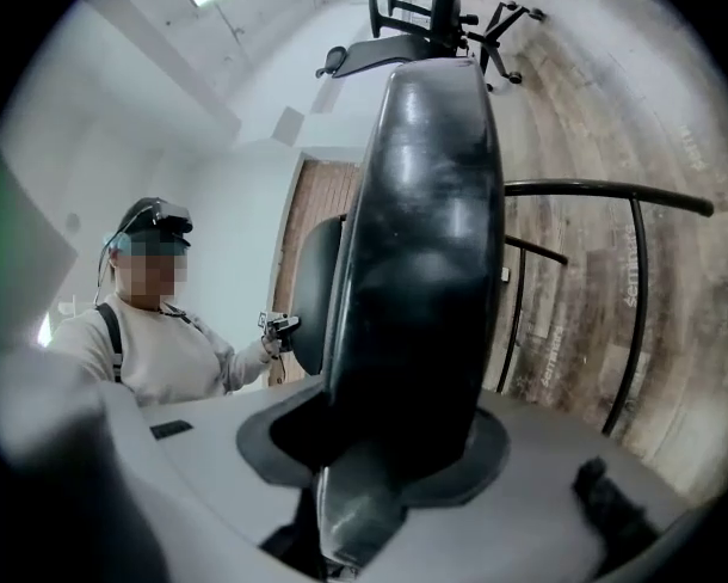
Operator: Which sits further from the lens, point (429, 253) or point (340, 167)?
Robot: Point (340, 167).
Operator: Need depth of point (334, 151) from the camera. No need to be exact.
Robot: 132 cm.
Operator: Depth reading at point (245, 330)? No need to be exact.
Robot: 145 cm.
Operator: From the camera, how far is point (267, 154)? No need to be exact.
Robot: 138 cm.
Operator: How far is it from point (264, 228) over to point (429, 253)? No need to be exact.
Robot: 169 cm.
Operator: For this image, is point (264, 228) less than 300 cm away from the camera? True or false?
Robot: True.
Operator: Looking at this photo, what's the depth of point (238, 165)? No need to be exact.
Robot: 143 cm.
